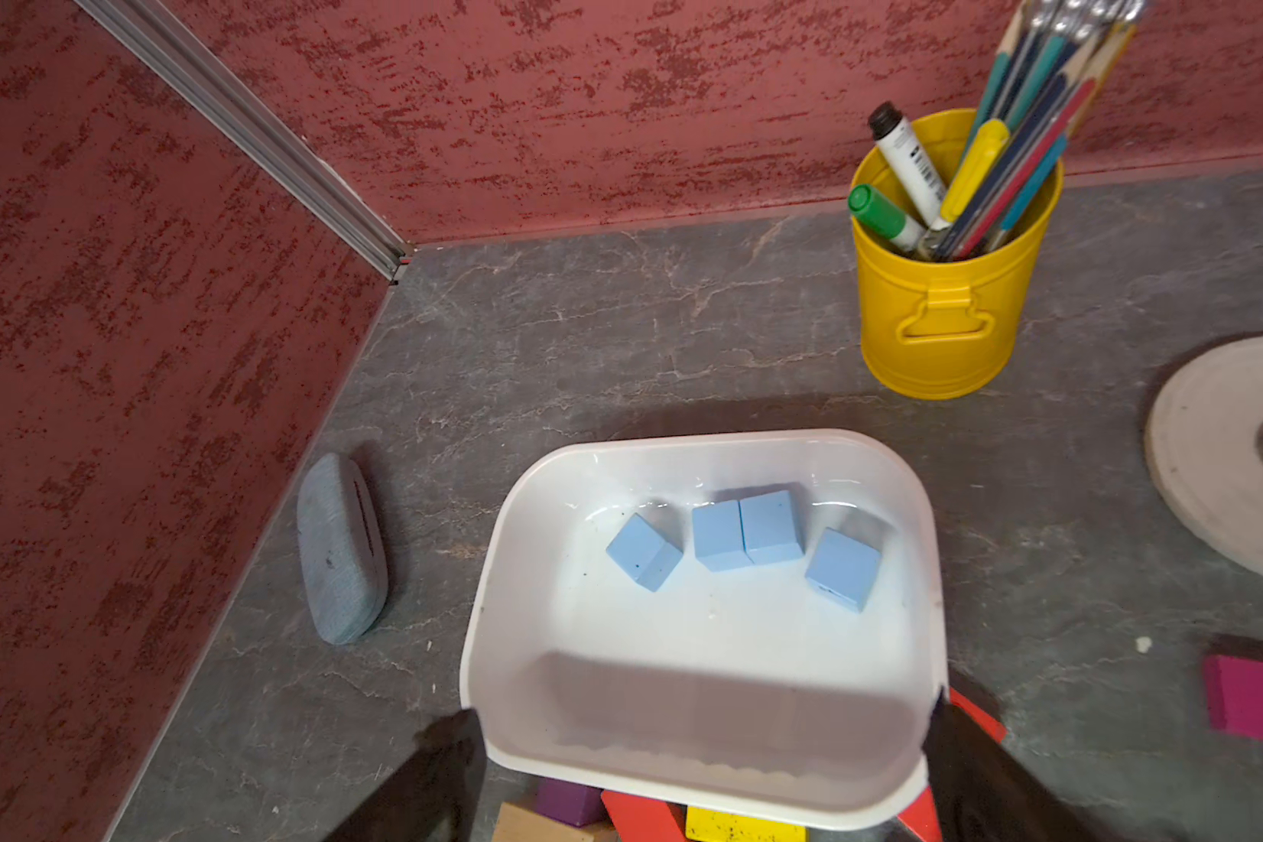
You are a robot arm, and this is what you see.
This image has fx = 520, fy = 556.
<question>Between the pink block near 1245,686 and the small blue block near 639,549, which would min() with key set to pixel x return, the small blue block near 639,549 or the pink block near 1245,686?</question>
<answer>The small blue block.</answer>
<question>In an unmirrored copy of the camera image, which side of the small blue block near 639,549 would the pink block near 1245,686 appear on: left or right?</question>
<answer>Right.</answer>
